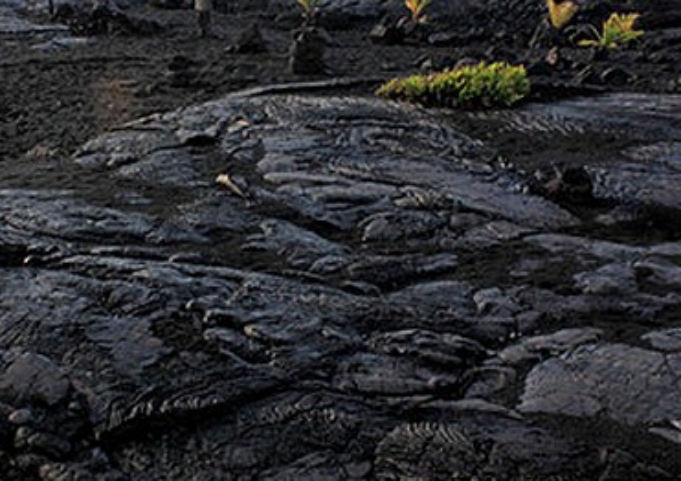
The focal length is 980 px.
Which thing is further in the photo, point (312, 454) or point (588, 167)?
point (588, 167)

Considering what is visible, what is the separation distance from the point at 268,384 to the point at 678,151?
7329mm

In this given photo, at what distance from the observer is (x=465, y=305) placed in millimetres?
8299

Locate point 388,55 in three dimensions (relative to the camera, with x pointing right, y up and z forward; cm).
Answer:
(108, 419, 2209)

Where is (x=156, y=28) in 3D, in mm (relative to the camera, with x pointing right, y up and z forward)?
(-4477, 5169, 23429)

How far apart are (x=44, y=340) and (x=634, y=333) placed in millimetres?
4519

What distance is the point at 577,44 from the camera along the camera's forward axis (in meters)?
23.5

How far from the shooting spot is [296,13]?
2600 cm

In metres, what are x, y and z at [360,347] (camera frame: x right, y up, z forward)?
(0.15, -0.80, 7.48)

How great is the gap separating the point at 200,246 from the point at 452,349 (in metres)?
2.84

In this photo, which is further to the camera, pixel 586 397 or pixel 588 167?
pixel 588 167

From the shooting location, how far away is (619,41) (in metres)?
23.0

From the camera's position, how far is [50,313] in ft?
24.9

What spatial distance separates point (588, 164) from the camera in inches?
463

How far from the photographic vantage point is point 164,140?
12413mm

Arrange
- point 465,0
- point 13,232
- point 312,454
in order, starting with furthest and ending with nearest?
point 465,0, point 13,232, point 312,454

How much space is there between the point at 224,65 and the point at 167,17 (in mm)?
7268

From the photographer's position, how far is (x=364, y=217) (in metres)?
10.1

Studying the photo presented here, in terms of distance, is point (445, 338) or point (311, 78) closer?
point (445, 338)

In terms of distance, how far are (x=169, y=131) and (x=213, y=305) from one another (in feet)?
18.0

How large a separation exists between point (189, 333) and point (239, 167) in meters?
4.21

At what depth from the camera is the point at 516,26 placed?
25.6 metres

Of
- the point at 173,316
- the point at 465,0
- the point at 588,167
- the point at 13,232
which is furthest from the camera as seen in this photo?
the point at 465,0
